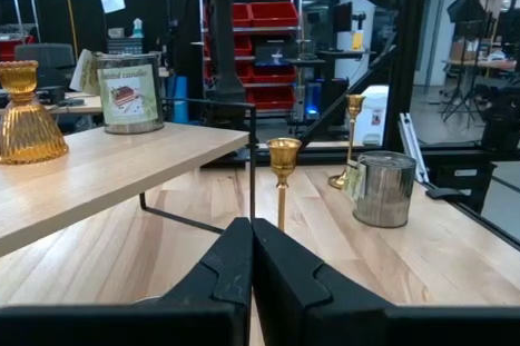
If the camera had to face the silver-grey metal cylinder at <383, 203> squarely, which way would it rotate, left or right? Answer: right
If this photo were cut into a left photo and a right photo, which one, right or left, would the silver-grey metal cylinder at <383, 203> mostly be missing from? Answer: left
